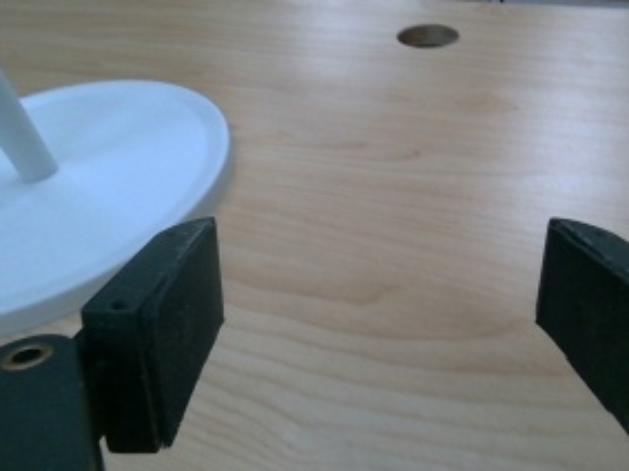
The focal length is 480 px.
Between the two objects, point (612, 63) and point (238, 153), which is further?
point (612, 63)

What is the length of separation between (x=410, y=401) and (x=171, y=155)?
0.612 feet

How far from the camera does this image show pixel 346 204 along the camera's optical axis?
0.784ft

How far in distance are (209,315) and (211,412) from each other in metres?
0.087

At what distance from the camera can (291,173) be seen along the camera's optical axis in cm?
26.3

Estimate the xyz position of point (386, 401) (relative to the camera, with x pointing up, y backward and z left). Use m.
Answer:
(-0.056, -0.162, -0.025)

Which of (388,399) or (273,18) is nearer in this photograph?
(388,399)

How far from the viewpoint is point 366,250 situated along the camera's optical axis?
213 millimetres

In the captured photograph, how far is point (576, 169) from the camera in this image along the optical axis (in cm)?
23.6

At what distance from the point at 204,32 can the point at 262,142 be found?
0.665ft

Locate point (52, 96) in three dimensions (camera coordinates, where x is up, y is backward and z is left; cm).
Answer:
(9.5, -34.2, 17.8)

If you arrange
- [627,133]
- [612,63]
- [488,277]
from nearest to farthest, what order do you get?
[488,277]
[627,133]
[612,63]

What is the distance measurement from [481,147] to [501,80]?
0.082 meters

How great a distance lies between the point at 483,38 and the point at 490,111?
11.2cm

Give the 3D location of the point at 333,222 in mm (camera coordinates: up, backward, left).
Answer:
(6, -231, -9)

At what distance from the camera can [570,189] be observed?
0.226 metres

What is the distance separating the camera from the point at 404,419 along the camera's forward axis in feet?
0.513

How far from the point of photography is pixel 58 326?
0.205 m

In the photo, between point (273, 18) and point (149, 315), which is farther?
point (273, 18)

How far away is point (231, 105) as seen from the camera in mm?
329

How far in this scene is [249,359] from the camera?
182 millimetres

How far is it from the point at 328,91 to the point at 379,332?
0.199 meters

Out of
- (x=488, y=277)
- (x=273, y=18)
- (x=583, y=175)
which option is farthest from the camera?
(x=273, y=18)
